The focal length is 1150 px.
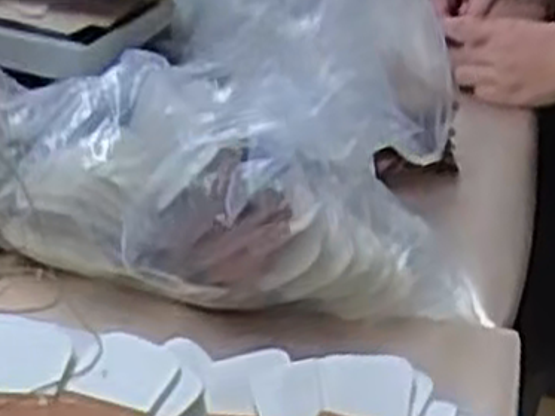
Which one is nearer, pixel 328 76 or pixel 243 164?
pixel 243 164

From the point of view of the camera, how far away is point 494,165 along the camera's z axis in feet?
3.06

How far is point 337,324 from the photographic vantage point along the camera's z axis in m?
0.66

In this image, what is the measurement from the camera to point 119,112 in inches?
26.00

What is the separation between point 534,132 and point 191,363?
1.728 feet

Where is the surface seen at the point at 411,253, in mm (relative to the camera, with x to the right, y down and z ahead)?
(77, 26, 665)

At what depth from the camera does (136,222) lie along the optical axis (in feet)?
2.06

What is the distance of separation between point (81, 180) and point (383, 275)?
0.573 ft

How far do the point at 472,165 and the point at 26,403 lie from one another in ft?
1.57

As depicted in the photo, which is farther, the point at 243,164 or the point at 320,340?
the point at 320,340

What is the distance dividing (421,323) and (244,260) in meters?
0.12

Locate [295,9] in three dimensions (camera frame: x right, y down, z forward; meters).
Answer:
(0.010, -0.115, 0.681)

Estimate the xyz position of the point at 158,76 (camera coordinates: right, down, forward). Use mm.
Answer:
(-69, -76, 677)

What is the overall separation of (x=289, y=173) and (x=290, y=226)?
0.03 metres

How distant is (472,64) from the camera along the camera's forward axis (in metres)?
1.05

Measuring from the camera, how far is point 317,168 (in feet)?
2.16

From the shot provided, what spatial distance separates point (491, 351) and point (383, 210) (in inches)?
4.14

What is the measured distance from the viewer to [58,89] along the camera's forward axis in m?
0.68

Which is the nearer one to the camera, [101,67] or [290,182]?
[290,182]

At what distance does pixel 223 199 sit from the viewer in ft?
1.95

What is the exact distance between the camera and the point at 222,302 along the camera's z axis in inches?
25.09
